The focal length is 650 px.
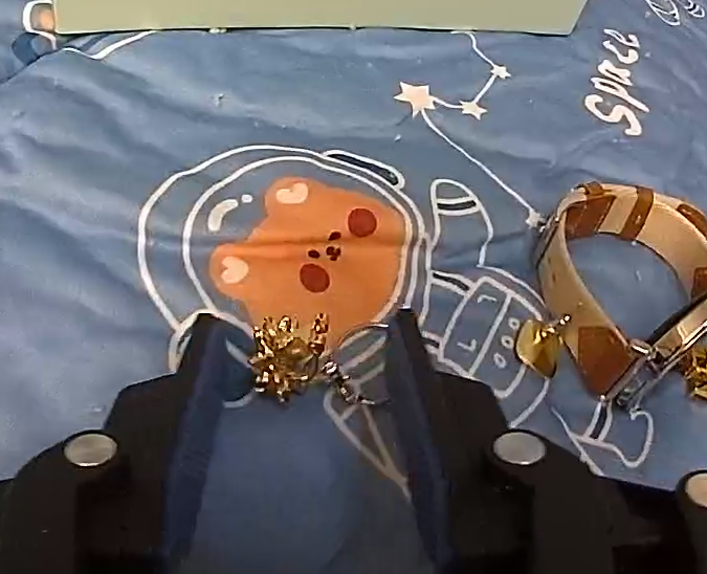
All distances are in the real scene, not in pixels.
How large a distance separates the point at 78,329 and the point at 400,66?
131 millimetres

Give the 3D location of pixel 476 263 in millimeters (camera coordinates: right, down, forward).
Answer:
(31, -5, 160)

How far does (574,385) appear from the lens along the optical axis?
5.80 inches

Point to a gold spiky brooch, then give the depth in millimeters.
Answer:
(287,352), 132 millimeters

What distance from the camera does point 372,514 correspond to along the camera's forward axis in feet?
0.386

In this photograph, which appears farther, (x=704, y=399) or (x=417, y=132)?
(x=417, y=132)

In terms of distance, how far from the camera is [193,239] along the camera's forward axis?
0.142m

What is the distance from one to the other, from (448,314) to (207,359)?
62 millimetres

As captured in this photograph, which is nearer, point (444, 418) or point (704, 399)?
point (444, 418)

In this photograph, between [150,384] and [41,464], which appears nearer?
[41,464]

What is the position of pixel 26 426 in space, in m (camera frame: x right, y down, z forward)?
(-0.060, 0.029, 0.107)

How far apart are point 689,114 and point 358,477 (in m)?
0.201

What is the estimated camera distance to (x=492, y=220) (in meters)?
0.169

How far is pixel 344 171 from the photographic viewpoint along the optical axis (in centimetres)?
16.6

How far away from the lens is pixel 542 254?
0.162m

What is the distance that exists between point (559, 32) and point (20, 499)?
0.803 feet

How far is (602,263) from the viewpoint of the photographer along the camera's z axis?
17.4 cm

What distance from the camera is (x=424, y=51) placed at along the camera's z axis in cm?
20.6
